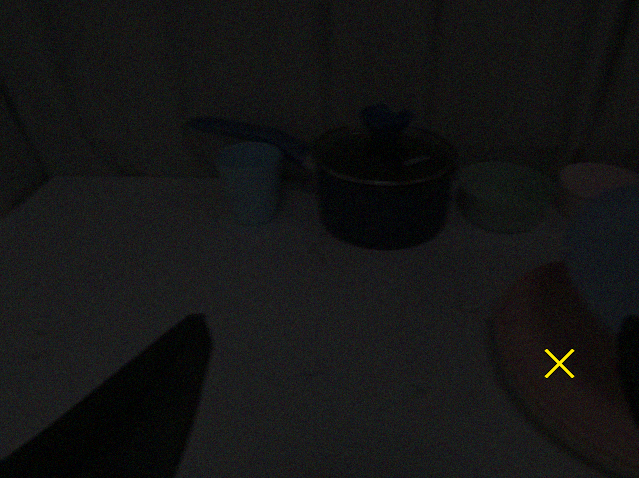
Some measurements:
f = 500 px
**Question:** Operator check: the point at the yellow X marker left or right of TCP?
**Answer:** right

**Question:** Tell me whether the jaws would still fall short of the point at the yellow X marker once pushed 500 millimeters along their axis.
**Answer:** No

